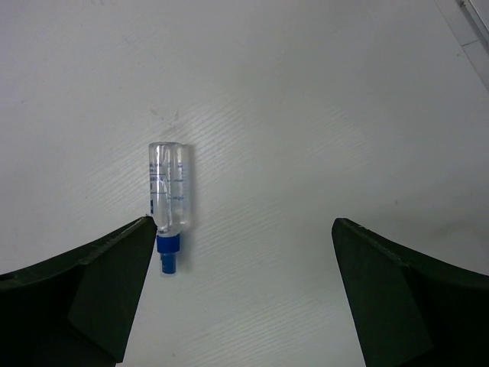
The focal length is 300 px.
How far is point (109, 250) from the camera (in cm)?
10.3
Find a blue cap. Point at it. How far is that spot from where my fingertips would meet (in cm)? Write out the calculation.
Where the fingertips would meet: at (241, 224), depth: about 14.9 cm
Blue cap: at (166, 245), depth: about 28.7 cm
Ahead = object depth - fingertip depth = 28.7 - 14.9 = 13.8 cm
Right of the fingertips: about -7.2 cm
Down from the fingertips: about 3.9 cm
Straight-line distance = sqrt(ahead^2 + right^2 + down^2) = sqrt(13.8^2 + (-7.2)^2 + 3.9^2) = 16.0 cm
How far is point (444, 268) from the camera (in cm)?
8.1
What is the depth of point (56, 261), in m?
0.090
